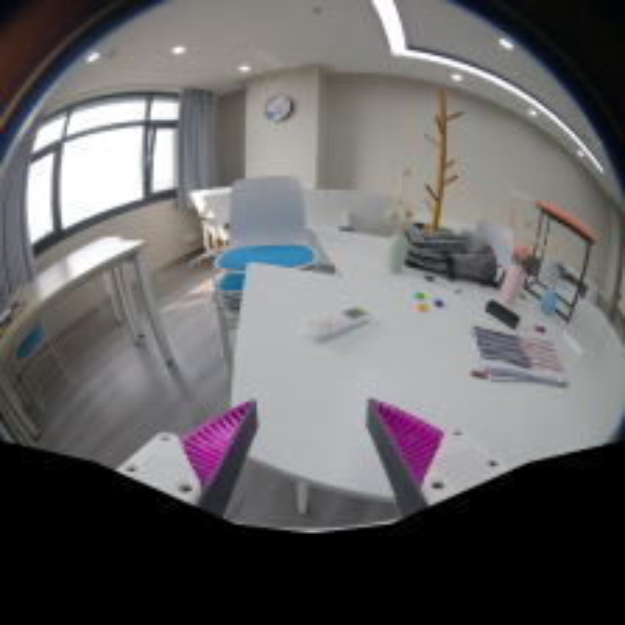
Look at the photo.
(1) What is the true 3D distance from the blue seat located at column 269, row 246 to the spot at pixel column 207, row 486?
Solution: 126.1cm
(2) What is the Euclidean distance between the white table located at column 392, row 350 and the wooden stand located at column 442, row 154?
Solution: 129.7cm
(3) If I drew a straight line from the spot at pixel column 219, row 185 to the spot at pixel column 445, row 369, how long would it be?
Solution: 380.9cm
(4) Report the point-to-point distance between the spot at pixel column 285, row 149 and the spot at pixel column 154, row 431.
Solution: 289.6cm
